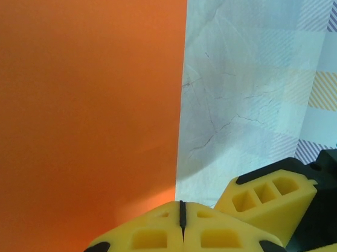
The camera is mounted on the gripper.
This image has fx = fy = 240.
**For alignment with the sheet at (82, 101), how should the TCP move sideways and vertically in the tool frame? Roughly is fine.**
Left: 4 centimeters, then up: 4 centimeters

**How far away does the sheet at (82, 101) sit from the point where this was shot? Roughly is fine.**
8 centimeters

